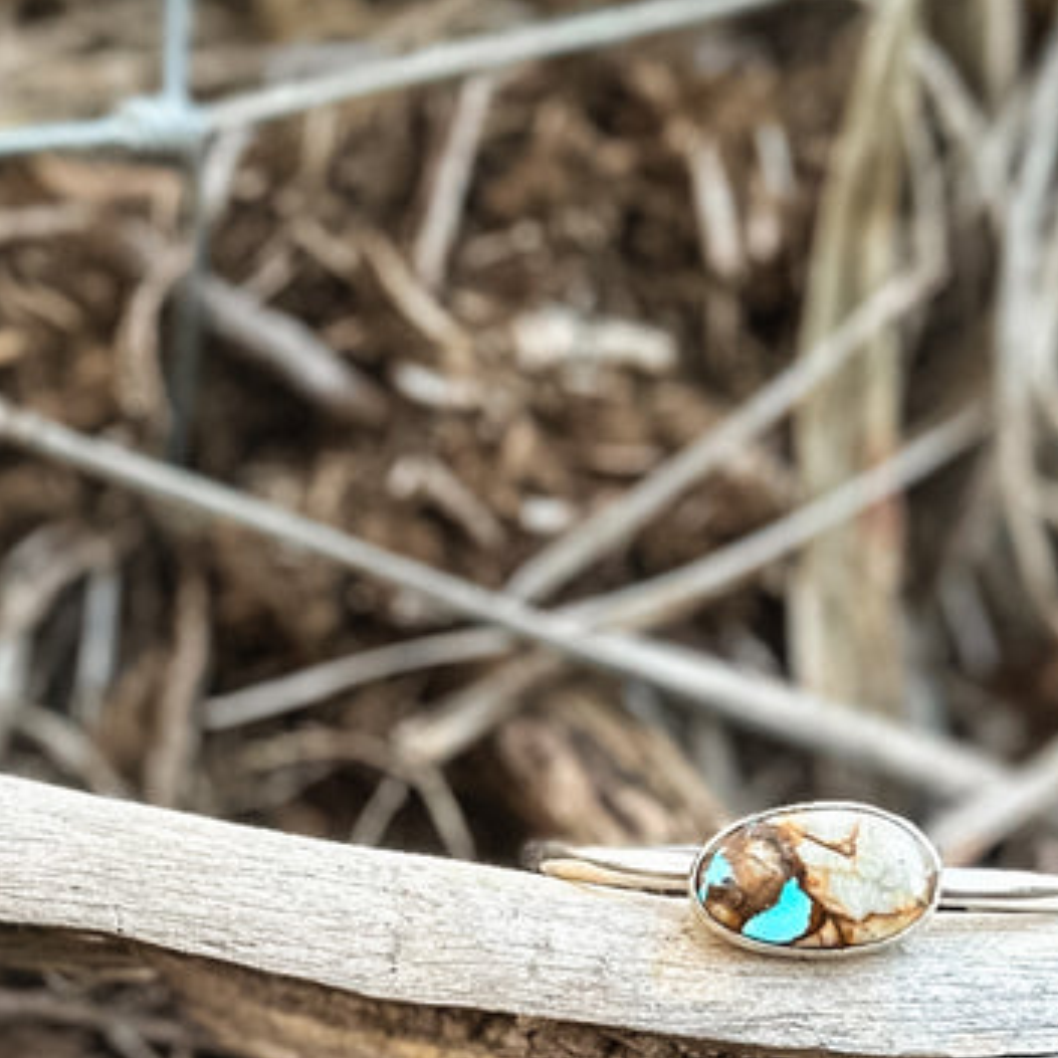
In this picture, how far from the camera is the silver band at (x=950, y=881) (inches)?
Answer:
~10.6 inches
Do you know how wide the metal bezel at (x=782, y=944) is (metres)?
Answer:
~0.016 metres
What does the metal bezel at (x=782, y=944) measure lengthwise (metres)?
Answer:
~0.025 metres
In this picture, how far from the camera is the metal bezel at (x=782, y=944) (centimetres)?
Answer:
~26.1 centimetres
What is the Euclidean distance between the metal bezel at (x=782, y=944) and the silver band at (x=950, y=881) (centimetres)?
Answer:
~2.0 centimetres
